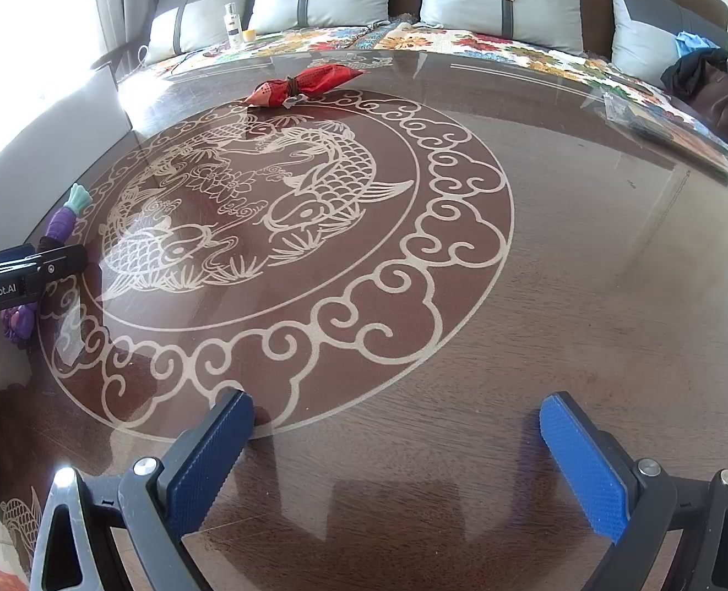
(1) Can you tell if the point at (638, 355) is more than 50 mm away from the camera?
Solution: Yep.
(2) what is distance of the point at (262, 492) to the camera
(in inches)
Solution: Approx. 3.8 in.
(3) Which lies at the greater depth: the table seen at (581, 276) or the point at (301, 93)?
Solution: The point at (301, 93).
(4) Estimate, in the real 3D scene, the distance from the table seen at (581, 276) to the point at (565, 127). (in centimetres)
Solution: Approx. 18.3 cm.
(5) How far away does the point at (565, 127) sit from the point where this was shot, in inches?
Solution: Approx. 9.2 in.
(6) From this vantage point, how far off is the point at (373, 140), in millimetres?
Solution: Approx. 219 mm.
